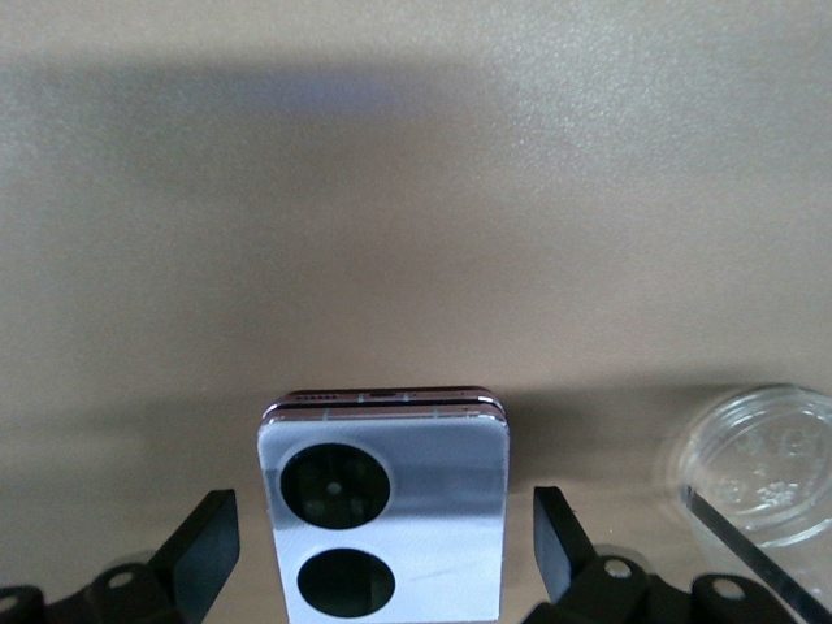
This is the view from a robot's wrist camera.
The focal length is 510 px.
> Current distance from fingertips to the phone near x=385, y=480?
1.7 cm.
